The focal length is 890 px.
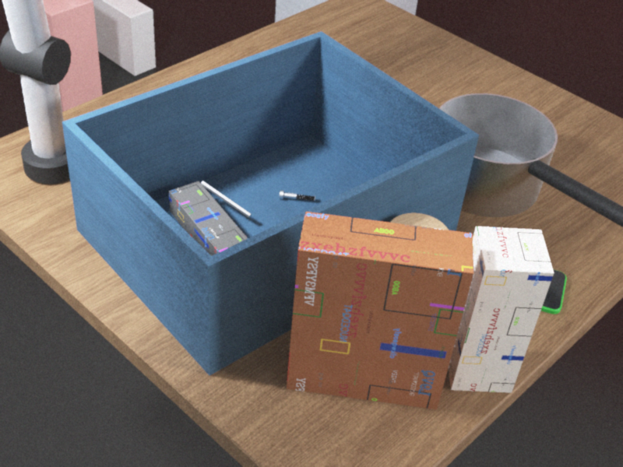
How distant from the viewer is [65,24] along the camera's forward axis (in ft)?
8.601

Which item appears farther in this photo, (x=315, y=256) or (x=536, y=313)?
(x=536, y=313)

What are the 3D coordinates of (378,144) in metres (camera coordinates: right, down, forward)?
(0.092, -0.124, 1.233)

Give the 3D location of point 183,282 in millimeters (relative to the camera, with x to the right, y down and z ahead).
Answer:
(-137, 53, 949)

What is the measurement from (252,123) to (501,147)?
38.4 centimetres

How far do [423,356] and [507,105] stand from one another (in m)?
0.520

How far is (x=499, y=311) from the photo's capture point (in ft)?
3.013

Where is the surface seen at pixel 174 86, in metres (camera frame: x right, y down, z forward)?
(-0.173, -0.186, 1.120)

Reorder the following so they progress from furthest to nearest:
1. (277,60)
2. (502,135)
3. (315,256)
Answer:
(502,135), (277,60), (315,256)

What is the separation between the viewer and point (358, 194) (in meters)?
0.987

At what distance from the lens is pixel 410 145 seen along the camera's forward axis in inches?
46.43

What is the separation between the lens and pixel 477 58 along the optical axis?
1.563m

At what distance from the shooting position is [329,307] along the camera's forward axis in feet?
2.938

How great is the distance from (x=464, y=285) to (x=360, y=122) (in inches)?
17.64

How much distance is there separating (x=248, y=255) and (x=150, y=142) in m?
0.301

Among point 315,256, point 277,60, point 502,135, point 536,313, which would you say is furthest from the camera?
point 502,135

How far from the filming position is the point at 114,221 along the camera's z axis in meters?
1.040

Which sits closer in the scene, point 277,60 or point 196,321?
point 196,321

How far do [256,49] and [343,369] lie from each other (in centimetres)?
75.1

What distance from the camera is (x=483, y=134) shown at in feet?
4.404

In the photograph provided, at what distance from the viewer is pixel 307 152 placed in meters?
1.316

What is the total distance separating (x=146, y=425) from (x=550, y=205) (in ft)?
3.684
